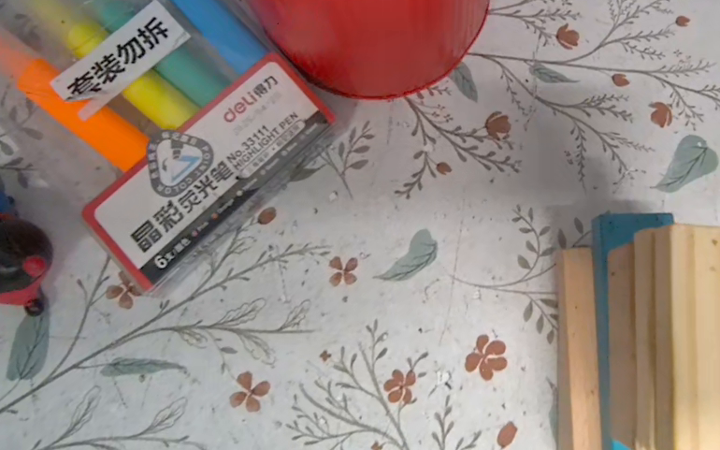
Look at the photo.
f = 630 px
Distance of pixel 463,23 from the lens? 24.9 centimetres
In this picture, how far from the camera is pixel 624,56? 27.2 centimetres
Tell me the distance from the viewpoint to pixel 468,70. 28.2 centimetres
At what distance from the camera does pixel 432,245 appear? 27.4 centimetres
